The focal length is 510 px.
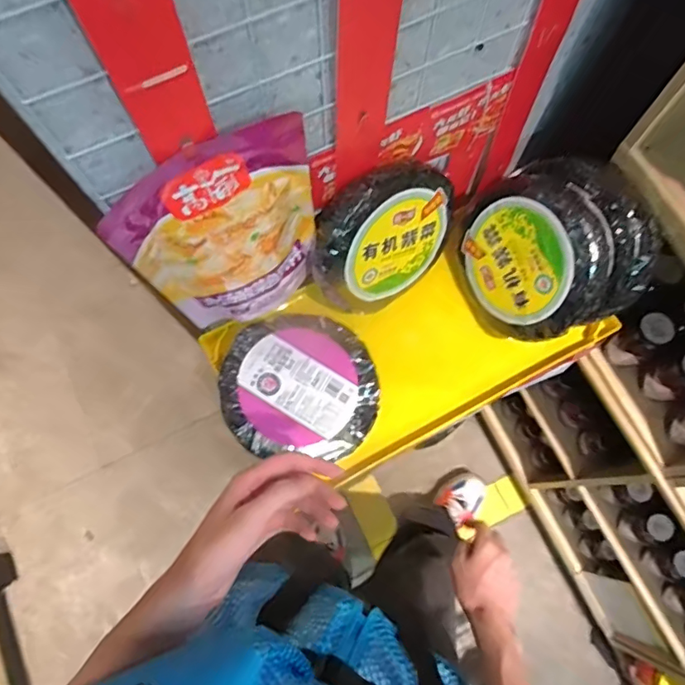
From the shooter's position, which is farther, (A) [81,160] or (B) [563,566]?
(B) [563,566]

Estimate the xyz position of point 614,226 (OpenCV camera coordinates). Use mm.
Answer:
(316, -135, 589)

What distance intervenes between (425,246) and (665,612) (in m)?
0.90

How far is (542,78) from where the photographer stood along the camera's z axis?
0.60 meters

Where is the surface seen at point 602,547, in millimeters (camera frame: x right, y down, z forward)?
(636, 500, 1237)

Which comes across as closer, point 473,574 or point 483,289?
point 473,574

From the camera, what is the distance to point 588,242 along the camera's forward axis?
1.857 ft

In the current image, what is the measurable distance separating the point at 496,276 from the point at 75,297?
4.973 feet

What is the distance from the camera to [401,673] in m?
0.49

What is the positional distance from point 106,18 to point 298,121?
0.575ft

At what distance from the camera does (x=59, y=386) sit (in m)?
1.64

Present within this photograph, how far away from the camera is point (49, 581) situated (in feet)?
4.65

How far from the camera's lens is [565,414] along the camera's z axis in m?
1.09

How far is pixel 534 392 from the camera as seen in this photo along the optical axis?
3.673 feet

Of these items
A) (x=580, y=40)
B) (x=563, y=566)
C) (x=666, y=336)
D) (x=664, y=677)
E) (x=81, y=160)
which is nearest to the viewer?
(x=81, y=160)

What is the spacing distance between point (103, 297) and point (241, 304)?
4.140 feet

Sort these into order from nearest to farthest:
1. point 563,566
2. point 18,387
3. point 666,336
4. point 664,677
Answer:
1. point 666,336
2. point 664,677
3. point 563,566
4. point 18,387

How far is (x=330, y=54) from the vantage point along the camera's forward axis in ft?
1.37

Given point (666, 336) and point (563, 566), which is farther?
point (563, 566)

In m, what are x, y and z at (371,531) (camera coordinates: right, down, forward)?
(0.081, 0.522, 1.399)

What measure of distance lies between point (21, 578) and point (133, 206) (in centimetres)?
146.3

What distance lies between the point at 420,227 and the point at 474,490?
0.96m

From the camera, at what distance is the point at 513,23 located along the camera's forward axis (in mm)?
493
